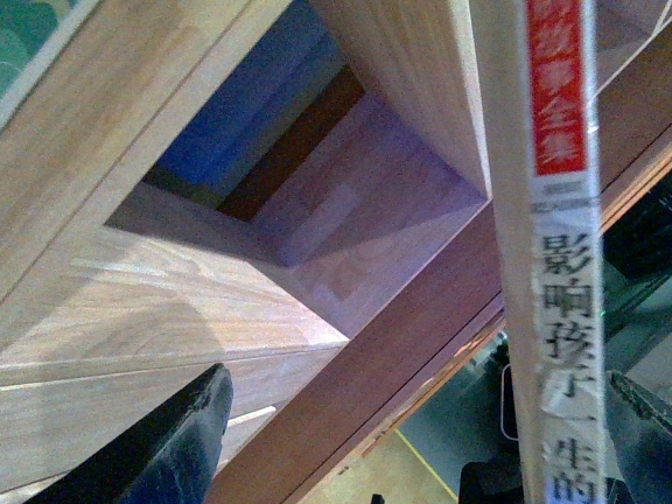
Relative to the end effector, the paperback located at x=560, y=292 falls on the right.
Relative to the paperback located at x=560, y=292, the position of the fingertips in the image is lower.
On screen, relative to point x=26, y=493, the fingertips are higher.
